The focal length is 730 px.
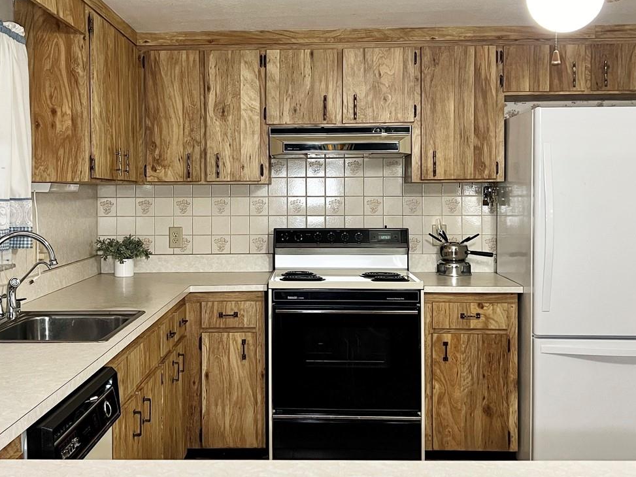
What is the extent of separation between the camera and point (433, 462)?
4.52 ft

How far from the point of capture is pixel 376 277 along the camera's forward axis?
12.9 ft

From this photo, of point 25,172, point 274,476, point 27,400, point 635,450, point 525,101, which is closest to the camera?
point 274,476

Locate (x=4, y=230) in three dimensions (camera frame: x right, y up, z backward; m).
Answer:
(-1.16, 0.03, -2.64)

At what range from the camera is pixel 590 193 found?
334cm

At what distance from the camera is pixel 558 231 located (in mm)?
3367

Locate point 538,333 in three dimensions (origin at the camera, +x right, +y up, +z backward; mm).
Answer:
(1012, -434, -3433)

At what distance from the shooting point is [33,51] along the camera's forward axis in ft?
9.65

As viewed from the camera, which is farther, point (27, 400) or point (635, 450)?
point (635, 450)

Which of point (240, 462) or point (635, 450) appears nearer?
point (240, 462)

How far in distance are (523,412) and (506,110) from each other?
67.2 inches

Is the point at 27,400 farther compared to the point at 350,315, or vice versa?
the point at 350,315

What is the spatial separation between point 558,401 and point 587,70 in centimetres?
172

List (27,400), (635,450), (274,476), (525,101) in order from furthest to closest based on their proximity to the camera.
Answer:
(525,101), (635,450), (27,400), (274,476)

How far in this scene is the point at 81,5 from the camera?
2.94 meters

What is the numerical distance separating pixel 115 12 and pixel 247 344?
1.78 metres

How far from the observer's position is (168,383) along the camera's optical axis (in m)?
3.22

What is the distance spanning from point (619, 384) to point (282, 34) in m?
2.38

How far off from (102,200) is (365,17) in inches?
75.7

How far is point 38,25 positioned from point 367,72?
173 cm

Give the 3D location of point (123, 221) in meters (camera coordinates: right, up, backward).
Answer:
(-1.17, 0.10, -4.32)

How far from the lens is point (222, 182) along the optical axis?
396 cm

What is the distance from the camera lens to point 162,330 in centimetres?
313
